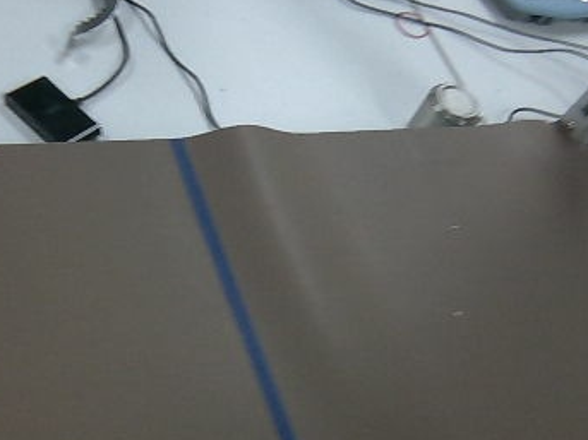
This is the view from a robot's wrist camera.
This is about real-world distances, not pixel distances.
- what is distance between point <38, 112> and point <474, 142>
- About 36.5 centimeters.
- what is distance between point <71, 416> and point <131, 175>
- About 17.7 centimeters.
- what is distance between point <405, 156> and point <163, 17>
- About 30.7 centimeters.
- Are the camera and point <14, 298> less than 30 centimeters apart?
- Nope.
